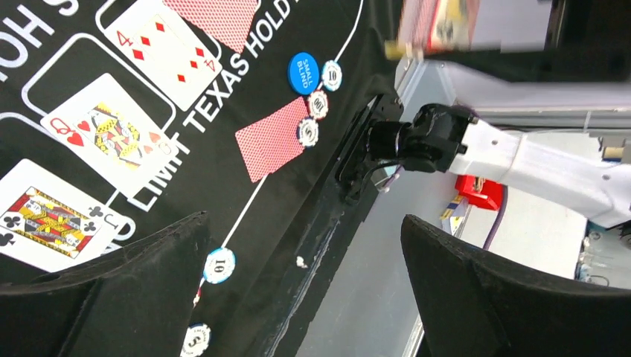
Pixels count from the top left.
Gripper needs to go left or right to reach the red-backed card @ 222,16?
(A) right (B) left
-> (B)
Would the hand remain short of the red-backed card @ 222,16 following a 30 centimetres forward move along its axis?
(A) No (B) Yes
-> (A)
